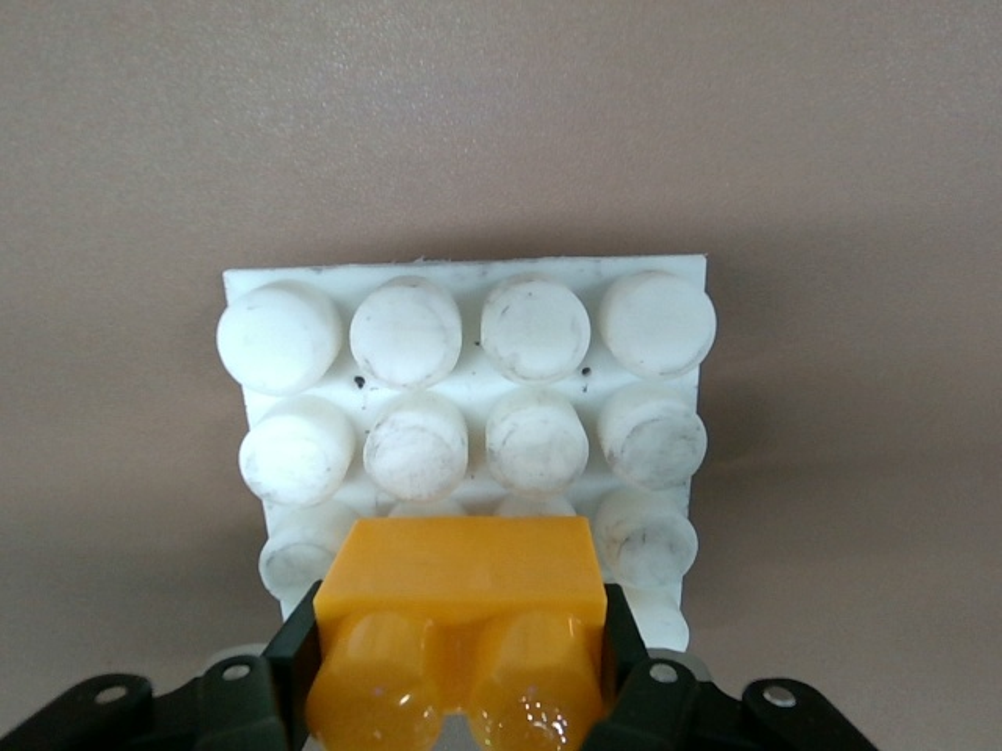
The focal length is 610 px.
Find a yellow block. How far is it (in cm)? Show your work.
Position in the image: (467, 614)
Edges: (321, 634), (600, 634)
Size in pixels = 600 - 321 = 279 px
Actual size: about 5.8 cm
Distance from the camera = focal length * actual size / size in pixels = 610 * 5.8 / 279 = 12.7 cm
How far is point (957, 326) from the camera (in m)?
0.18
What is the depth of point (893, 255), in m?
0.17
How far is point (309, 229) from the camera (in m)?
0.16
